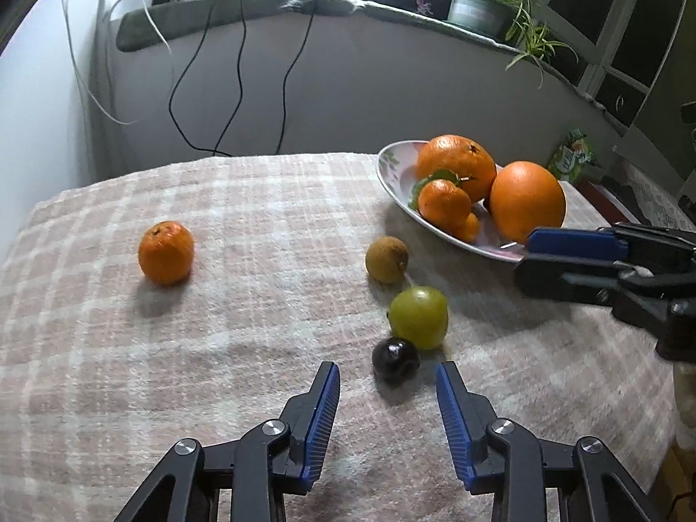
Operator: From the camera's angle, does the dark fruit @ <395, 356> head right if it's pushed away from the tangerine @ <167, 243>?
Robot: yes
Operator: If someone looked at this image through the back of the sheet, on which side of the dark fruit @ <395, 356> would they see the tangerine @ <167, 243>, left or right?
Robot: right
